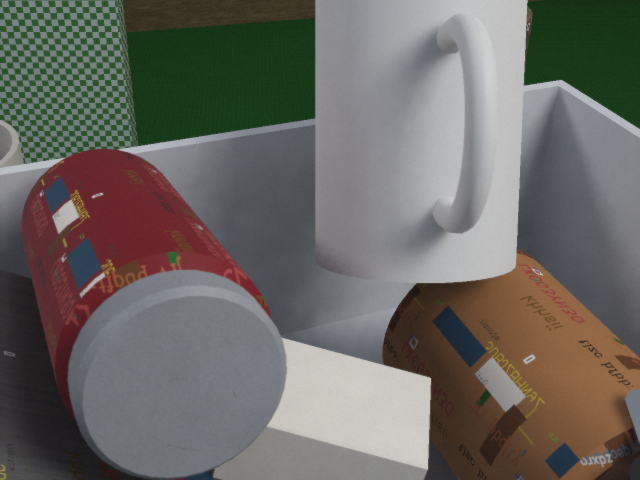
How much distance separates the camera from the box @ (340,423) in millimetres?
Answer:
Roughly 266 millimetres
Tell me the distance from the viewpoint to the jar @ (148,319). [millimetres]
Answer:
Roughly 212 millimetres
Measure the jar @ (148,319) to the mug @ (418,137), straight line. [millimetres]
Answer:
Roughly 122 millimetres
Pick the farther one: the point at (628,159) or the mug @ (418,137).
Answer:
The point at (628,159)
